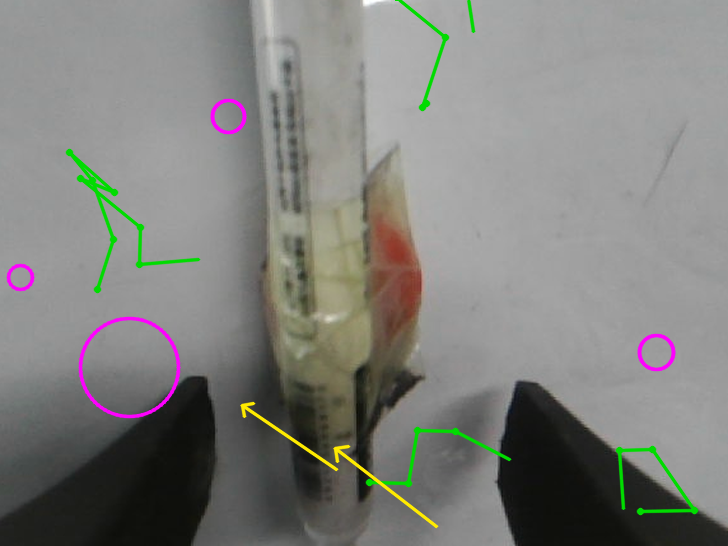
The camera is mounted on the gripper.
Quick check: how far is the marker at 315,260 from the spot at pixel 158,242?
39mm.
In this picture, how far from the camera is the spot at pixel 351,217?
93mm.
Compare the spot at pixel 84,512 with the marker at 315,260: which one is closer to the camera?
The spot at pixel 84,512.
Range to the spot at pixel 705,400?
148mm.
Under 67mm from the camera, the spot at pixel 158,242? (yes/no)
No.
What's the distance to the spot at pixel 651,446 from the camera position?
150mm.
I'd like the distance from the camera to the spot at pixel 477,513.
150mm.
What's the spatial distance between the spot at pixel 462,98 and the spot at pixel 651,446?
94mm.
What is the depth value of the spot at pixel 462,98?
114mm.
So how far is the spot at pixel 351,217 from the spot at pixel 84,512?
50mm.
